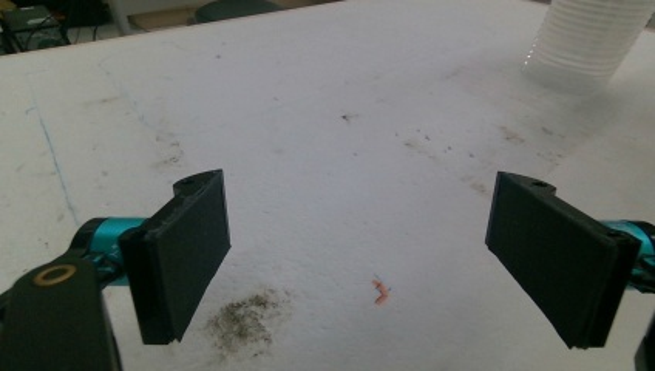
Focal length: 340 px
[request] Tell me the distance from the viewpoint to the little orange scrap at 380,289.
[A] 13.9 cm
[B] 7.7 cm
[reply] [A]
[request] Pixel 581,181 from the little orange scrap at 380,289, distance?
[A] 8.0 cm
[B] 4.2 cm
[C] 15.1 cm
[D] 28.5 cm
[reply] [C]
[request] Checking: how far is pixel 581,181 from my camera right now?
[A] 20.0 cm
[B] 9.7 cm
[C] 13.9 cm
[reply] [A]
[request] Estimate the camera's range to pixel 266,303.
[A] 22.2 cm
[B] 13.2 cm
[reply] [B]
